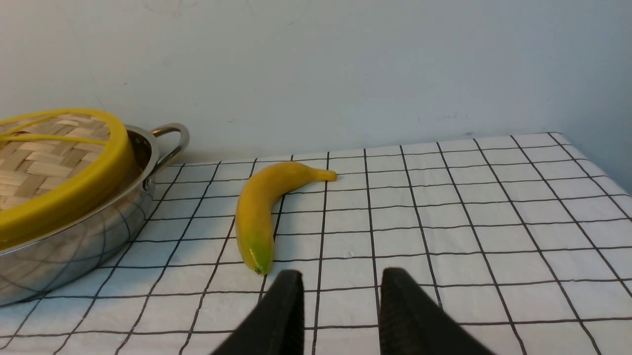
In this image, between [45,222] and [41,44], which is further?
[41,44]

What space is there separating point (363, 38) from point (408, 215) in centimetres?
21.4

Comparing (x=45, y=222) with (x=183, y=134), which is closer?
(x=45, y=222)

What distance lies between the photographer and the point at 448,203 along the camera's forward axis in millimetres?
448

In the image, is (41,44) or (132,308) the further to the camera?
(41,44)

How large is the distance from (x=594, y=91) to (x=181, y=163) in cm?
51.7

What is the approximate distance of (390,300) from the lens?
0.10m

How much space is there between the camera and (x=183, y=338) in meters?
0.33

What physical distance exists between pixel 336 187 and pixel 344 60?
0.15 m

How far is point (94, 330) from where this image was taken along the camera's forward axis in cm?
34.5

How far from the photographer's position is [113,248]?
41.1 centimetres

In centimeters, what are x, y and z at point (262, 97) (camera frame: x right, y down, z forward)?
(-7.7, -10.7, 54.7)

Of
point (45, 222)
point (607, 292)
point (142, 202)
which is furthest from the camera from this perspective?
point (142, 202)

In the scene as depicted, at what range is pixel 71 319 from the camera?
0.36 meters

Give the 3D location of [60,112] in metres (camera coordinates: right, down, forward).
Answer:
(-0.285, -0.079, 0.485)

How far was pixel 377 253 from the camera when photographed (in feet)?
1.29

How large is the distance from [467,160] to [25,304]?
1.507 ft

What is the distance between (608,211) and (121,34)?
53.6 cm

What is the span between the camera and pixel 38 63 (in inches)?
20.70

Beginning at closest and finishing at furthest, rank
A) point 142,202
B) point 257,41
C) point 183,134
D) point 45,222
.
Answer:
1. point 45,222
2. point 142,202
3. point 183,134
4. point 257,41

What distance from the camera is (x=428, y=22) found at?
50.0 centimetres

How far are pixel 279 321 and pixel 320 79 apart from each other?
47.3 centimetres

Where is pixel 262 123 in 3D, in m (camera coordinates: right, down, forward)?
(-0.079, -0.079, 0.563)
